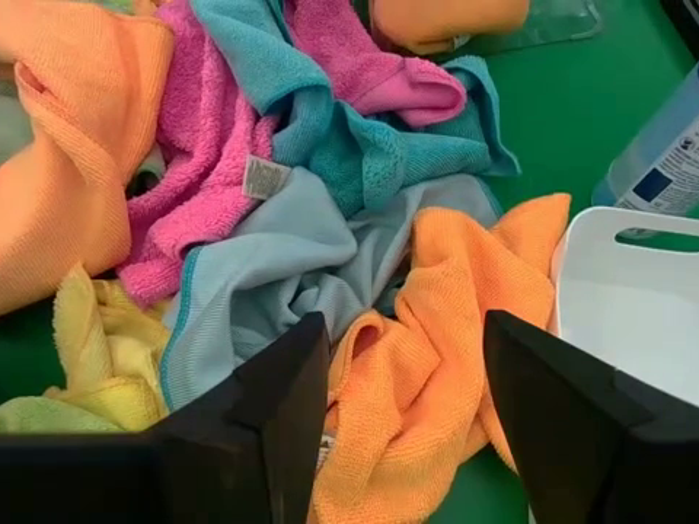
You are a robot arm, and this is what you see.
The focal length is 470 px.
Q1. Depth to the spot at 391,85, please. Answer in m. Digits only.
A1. 0.33

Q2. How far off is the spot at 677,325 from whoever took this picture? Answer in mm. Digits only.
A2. 315

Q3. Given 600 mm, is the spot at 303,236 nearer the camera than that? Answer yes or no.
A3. Yes.

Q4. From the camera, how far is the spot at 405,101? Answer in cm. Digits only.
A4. 33

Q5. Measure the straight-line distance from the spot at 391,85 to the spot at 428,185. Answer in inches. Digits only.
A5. 3

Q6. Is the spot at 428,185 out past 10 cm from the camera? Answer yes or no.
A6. Yes.

